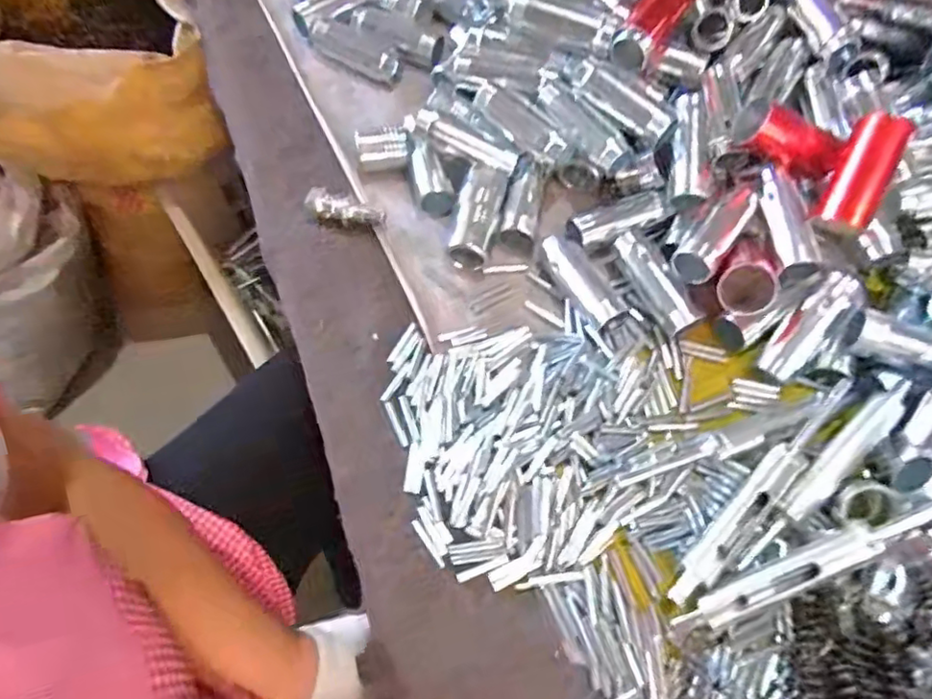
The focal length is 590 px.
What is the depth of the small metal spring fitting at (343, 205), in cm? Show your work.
Endpoints: (305, 197), (380, 224)
True span ≈ 5.1 cm
Span in pixels = √((380 - 305)² + (224 - 197)²) = 80 px
Distance = focal length · true span / span in pixels = 590 · 5.1 / 80 = 37.6 cm
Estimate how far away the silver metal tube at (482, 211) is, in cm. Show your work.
Endpoints: (489, 167), (463, 268)
True span ≈ 6.7 cm
Span in pixels = √((489 - 463)² + (268 - 167)²) = 104 px
Distance = focal length · true span / span in pixels = 590 · 6.7 / 104 = 38.0 cm
